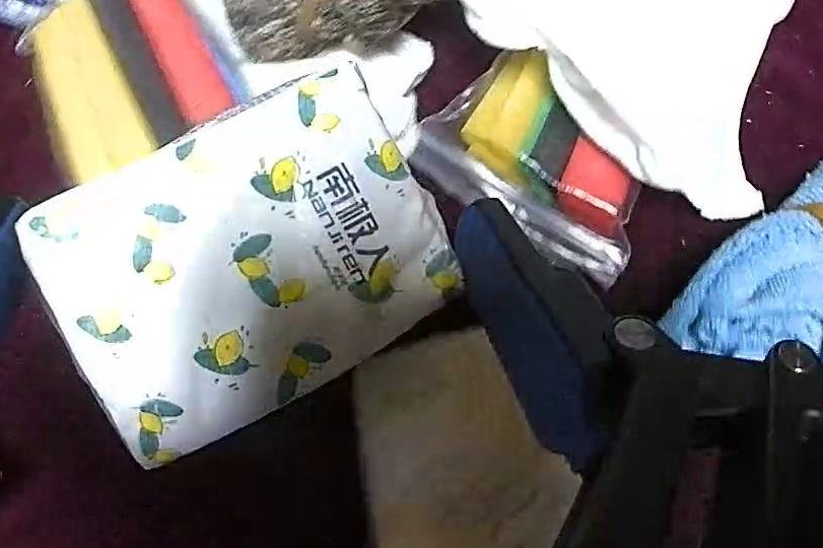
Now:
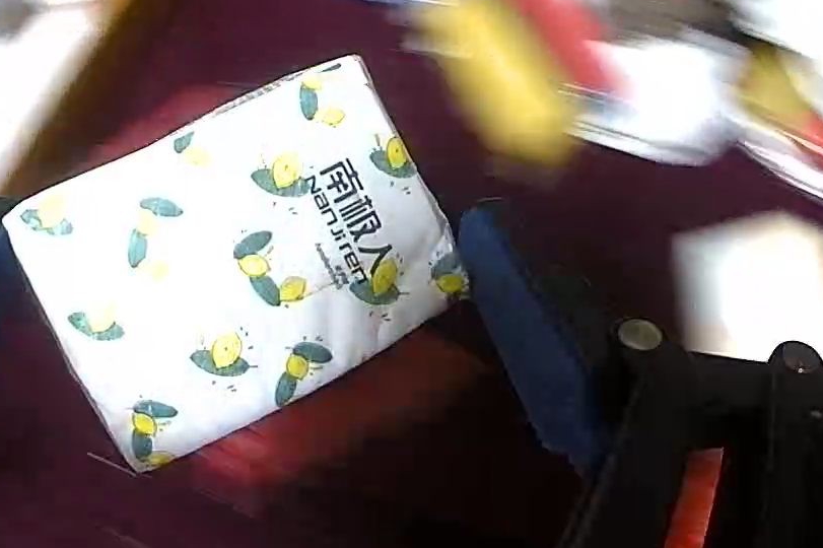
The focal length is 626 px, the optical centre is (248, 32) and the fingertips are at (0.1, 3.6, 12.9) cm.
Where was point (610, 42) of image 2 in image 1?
[218, 48]
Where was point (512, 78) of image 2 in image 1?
[76, 107]
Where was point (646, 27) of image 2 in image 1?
[270, 24]
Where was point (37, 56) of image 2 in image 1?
out of view
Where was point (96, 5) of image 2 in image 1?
out of view
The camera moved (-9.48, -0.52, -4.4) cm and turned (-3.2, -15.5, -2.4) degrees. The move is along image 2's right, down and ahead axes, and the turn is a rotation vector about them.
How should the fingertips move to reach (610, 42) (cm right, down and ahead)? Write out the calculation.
In image 1: (218, 48)
Lens distortion: too large to triangulate
Depth ≈ 20.9 cm
Right of the camera ≈ 13.7 cm
Down from the camera ≈ 0.4 cm
From the fingertips = (right, down, depth) − fingertips = (13.7, 0.4, 20.9) − (0.1, 3.6, 12.9) = (13.6, -3.2, 8.0) cm
Would the fingertips close on that exact spot? no
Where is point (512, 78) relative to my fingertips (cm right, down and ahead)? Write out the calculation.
In image 1: (76, 107)
Lens distortion: too large to triangulate
Depth ≈ 21.8 cm
Right of the camera ≈ 9.9 cm
Down from the camera ≈ 1.7 cm
From the fingertips = (right, down, depth) − fingertips = (9.9, 1.7, 21.8) − (0.1, 3.6, 12.9) = (9.8, -1.9, 8.9) cm
Would the fingertips close on that exact spot? no
